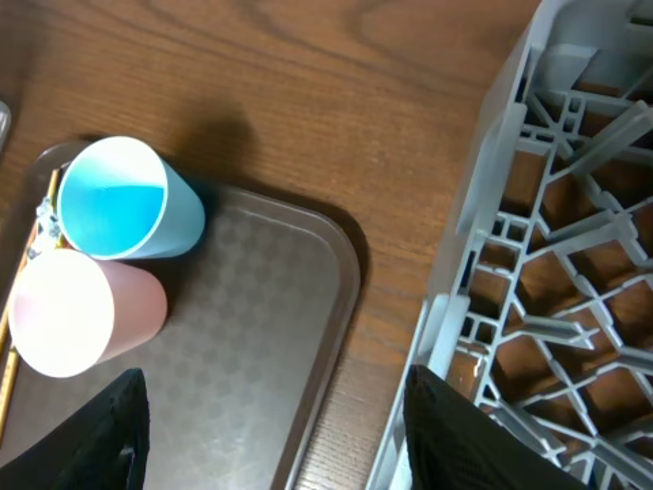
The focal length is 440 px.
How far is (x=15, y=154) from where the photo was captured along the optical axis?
1.224 feet

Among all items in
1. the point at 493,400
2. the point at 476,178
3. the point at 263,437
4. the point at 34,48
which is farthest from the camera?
the point at 34,48

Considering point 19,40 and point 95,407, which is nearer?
point 95,407

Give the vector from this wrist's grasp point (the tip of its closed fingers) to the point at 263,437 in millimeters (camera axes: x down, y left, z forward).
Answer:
(101, 35, 212)

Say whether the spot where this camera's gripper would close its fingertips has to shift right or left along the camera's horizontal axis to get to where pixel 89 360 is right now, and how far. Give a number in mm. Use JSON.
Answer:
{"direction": "left", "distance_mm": 129}

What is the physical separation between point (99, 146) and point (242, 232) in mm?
115

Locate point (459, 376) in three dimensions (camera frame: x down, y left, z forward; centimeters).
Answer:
(8.4, -8.4, 29.3)

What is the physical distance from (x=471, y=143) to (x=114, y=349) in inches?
10.75

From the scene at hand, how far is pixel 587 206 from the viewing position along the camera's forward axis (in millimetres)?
295

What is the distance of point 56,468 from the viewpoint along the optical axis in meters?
0.062

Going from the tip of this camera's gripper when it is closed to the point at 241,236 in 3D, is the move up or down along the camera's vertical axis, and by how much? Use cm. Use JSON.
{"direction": "up", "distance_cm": 4.1}

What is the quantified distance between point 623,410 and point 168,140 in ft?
1.192

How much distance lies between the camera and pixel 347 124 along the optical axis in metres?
0.332

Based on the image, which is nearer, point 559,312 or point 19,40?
point 559,312

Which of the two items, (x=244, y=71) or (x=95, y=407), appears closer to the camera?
(x=95, y=407)

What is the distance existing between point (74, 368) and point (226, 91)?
23.3 centimetres

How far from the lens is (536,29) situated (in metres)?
0.221

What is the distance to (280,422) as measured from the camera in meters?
0.307

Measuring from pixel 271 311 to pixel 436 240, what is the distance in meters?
0.126

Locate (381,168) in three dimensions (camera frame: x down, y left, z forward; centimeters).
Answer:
(-5.6, -3.9, 32.4)

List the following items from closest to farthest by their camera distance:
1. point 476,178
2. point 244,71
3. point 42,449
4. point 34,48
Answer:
1. point 42,449
2. point 476,178
3. point 244,71
4. point 34,48

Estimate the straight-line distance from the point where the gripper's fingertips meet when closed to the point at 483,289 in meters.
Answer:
0.230

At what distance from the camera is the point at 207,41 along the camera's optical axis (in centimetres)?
35.9

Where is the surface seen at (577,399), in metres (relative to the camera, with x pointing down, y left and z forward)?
(0.088, -0.142, 0.266)

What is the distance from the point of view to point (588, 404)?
0.280m

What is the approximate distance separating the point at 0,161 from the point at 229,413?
0.310 meters

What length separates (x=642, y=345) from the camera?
10.99 inches
